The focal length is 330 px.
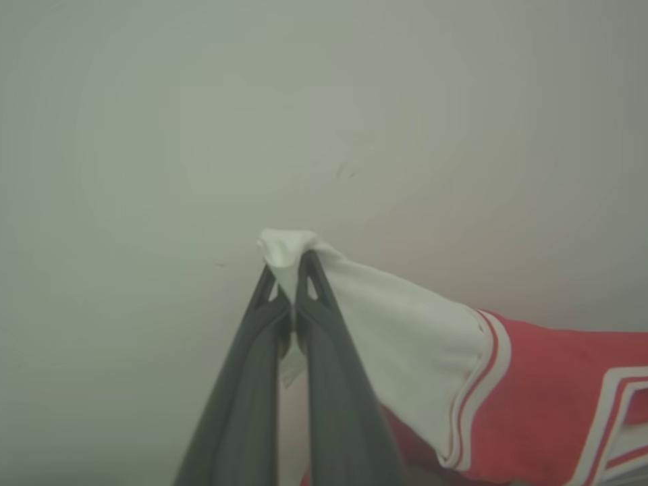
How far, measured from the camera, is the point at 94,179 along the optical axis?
0.258m

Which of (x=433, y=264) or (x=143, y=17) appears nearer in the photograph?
(x=143, y=17)

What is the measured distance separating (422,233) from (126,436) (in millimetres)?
383

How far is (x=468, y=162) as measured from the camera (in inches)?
11.02

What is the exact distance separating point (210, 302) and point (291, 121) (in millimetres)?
177

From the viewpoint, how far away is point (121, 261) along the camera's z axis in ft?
0.931

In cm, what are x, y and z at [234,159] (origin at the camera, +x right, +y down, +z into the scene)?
(-7.3, -6.8, 26.3)

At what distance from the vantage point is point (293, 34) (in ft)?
0.772

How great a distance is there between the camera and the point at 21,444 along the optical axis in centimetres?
34.5

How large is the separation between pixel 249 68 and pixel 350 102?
0.081m

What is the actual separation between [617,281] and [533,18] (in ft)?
0.875

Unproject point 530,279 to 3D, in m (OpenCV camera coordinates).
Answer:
(0.199, 0.035, 0.324)

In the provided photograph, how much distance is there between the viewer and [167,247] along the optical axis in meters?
0.283

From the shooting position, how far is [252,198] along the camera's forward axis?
0.275 meters

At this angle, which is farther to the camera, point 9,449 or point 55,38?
point 9,449

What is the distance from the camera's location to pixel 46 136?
0.798ft
